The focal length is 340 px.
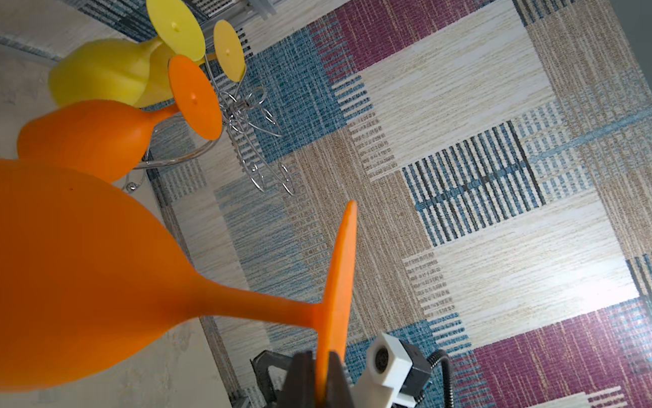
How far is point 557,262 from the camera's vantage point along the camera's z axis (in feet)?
2.107

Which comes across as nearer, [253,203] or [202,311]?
[202,311]

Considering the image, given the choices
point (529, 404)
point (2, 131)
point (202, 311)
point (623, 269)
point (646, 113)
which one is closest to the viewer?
point (202, 311)

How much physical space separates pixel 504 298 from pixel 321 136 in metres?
0.467

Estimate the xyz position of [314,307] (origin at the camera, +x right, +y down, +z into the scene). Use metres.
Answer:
(-0.004, 0.031, 0.111)

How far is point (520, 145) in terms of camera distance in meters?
0.629

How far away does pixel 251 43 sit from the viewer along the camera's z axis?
0.713 metres

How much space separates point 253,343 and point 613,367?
0.708 m

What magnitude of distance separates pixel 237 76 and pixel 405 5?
1.283 ft

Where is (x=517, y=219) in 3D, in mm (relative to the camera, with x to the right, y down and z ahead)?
(359, 25, 645)

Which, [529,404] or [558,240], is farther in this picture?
[529,404]

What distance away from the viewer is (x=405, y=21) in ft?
2.126

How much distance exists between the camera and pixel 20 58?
1.723 ft

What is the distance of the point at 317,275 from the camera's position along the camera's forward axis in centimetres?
74.0

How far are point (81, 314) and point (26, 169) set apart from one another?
2.12 inches

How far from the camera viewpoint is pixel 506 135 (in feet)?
2.072

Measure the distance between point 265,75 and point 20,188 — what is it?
0.659 meters

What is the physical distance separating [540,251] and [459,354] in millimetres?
245

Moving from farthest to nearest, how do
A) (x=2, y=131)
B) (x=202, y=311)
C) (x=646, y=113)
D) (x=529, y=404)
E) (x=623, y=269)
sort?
(x=529, y=404)
(x=623, y=269)
(x=646, y=113)
(x=2, y=131)
(x=202, y=311)

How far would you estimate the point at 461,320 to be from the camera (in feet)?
2.260

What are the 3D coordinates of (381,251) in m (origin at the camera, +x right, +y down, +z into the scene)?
(0.112, 0.089, 0.705)

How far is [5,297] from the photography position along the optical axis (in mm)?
101

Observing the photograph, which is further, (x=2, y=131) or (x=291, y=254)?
(x=291, y=254)
